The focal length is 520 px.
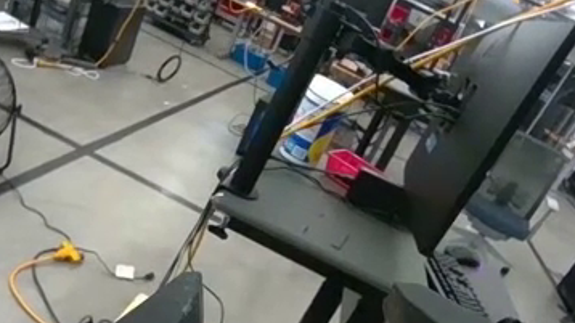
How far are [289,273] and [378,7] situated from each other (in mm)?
3191

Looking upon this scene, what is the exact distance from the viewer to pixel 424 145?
1271 millimetres

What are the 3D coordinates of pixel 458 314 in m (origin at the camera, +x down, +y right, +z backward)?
(0.025, 0.028, -0.086)

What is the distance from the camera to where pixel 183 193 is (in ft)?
10.263

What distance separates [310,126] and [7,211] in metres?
1.718

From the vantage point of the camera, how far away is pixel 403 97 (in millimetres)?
1212

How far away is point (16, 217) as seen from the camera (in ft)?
7.410

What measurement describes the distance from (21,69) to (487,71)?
3595 millimetres

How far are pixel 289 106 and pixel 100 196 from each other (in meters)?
1.998

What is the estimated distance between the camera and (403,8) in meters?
5.074

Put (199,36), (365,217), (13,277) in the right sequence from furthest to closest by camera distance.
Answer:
(199,36) > (13,277) > (365,217)

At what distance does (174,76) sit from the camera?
5.119 meters

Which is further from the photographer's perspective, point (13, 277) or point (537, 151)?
point (537, 151)

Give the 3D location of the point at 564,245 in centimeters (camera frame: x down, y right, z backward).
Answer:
(76.0, 248.6, -477.9)

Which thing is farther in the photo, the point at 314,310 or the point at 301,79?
the point at 314,310

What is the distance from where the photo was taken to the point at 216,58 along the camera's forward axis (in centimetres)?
617.1

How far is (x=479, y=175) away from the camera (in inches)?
33.96

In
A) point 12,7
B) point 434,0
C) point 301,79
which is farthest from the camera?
point 434,0

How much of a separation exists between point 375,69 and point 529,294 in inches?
130.57

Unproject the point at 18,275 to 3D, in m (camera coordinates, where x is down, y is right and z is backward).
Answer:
(0.448, -1.062, -1.948)

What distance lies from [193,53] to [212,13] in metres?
0.536

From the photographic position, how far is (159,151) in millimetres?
3492

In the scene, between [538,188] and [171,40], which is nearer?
[538,188]
